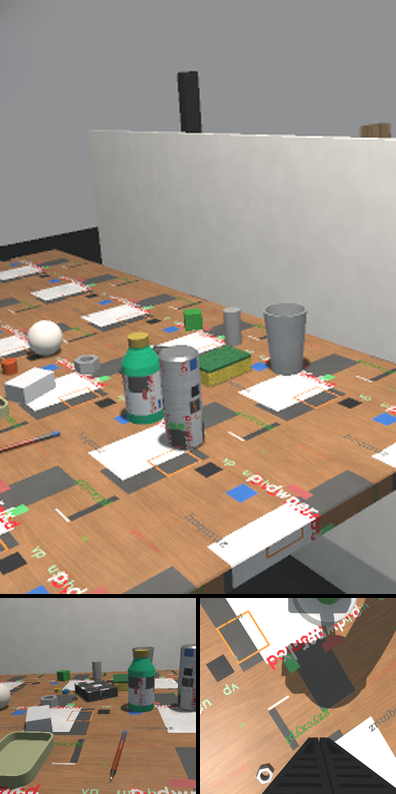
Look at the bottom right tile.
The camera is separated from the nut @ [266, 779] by 28 cm.
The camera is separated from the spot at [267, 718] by 29 cm.
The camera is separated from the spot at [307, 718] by 30 cm.
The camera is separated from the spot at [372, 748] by 33 cm.
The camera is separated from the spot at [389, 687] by 33 cm.
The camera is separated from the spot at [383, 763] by 33 cm.
